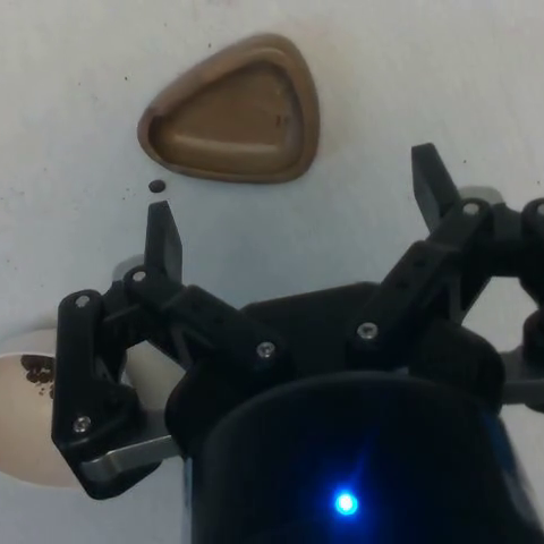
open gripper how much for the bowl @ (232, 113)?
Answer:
Roughly 8.9 centimeters.
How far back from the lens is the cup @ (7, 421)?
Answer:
It's about 47.9 centimeters away.
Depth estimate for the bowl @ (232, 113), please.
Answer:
Estimated at 37.0 centimeters.
